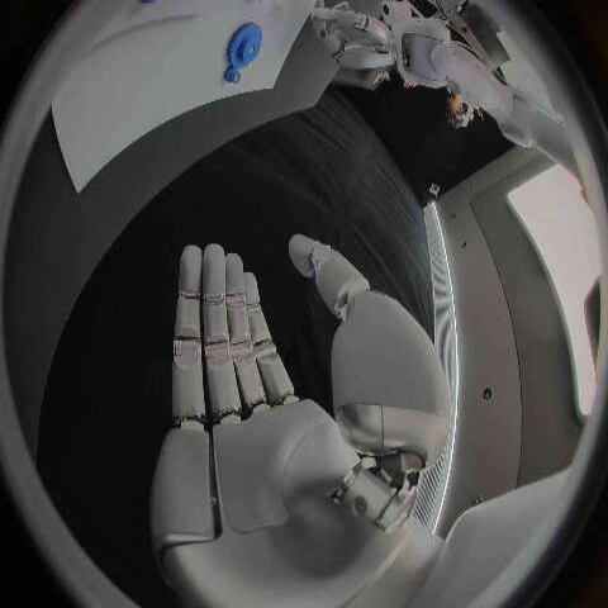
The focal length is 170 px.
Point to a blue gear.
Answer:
[243,48]

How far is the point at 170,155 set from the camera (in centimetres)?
18.3
